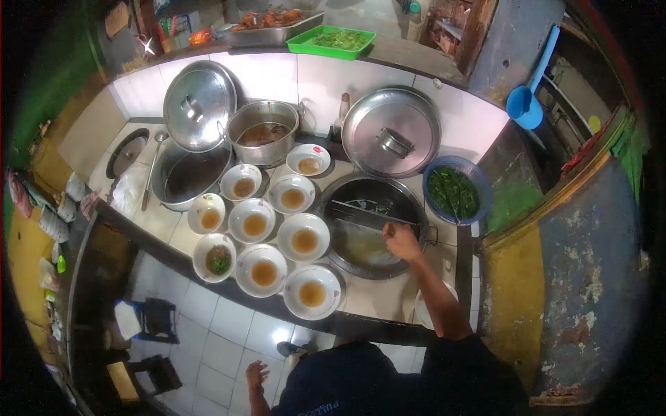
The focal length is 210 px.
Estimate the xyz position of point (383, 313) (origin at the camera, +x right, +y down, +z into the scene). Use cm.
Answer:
(15.7, 33.1, 56.3)

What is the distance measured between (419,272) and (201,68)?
1.050m

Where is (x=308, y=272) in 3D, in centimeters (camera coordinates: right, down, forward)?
(-6.4, 20.4, 59.4)

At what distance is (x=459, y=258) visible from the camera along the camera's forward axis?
668 millimetres

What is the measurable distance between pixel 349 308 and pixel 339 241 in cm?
31.8

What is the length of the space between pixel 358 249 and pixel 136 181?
1.095 meters

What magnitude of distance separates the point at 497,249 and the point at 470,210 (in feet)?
3.675

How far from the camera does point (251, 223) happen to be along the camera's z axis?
665 millimetres

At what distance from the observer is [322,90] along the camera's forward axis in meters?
0.700

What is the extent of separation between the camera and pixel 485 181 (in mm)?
725

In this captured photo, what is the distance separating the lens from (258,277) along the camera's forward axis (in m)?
0.590

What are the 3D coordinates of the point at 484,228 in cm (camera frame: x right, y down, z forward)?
(144.8, 24.8, 162.6)

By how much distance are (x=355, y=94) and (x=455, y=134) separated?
0.406 metres

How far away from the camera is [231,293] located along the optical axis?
61.8cm

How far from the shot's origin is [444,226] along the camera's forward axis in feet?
2.402

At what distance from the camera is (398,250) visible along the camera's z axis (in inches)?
19.81

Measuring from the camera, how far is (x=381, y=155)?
0.735 meters

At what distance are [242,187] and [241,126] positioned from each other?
0.276 meters
